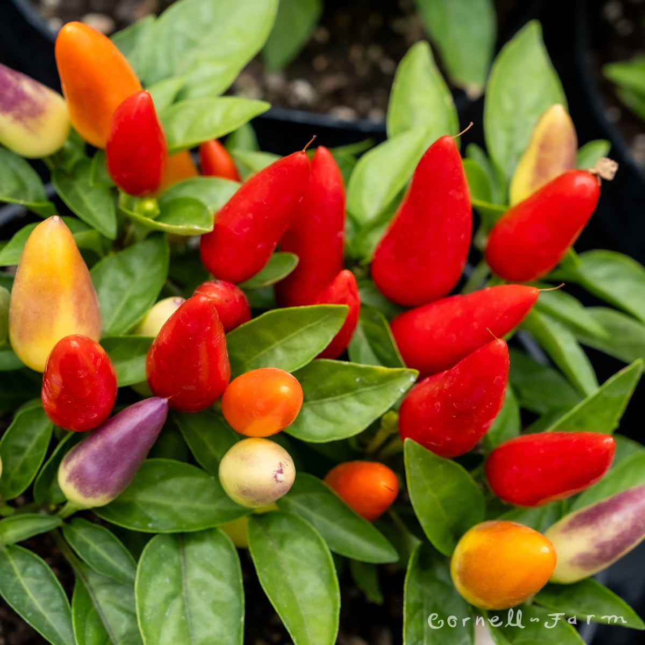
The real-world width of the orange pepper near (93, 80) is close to 15 mm.
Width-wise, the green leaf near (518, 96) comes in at 22 mm.
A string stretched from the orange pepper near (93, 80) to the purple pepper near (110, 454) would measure 79 mm.
